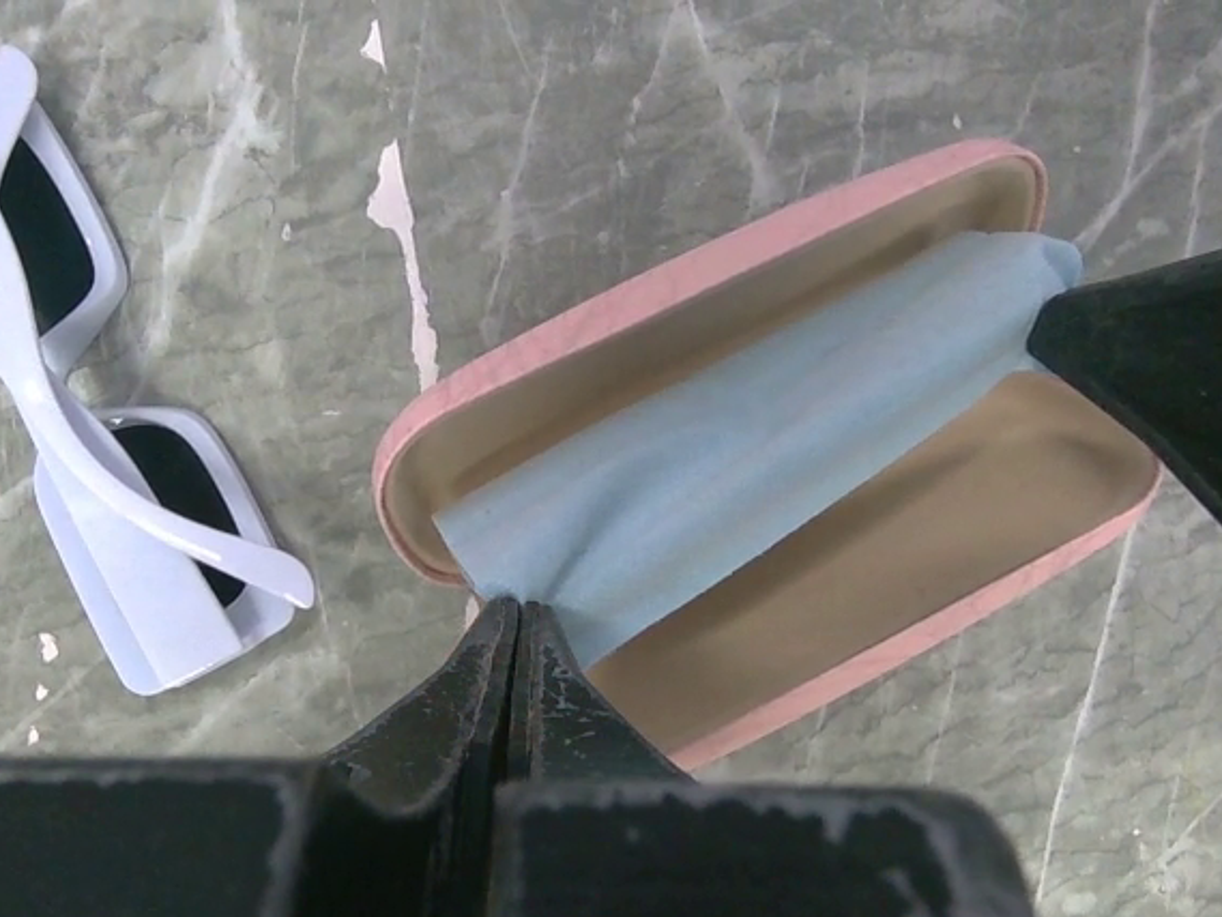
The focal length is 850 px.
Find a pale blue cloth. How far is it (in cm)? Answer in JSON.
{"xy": [643, 510], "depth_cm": 15.7}
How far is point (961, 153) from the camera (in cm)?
17.1
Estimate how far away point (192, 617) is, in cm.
18.5
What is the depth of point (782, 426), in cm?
16.1
